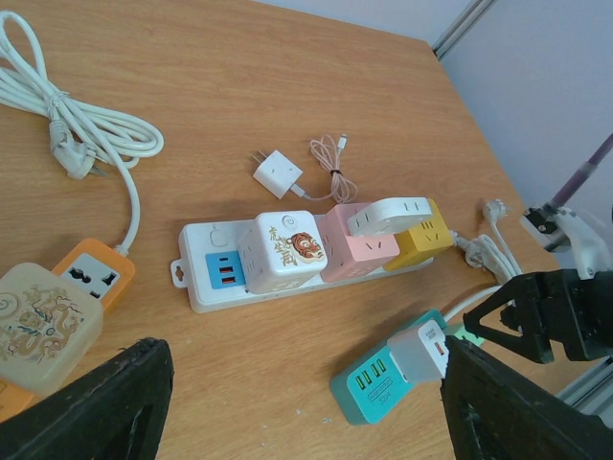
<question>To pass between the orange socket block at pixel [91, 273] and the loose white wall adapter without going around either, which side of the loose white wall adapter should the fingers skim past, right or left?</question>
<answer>Left</answer>
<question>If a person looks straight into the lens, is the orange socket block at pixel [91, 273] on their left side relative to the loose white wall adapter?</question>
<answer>No</answer>
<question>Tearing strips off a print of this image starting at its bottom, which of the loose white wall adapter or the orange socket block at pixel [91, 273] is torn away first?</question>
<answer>The orange socket block</answer>
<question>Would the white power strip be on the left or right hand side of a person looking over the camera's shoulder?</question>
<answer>Left</answer>
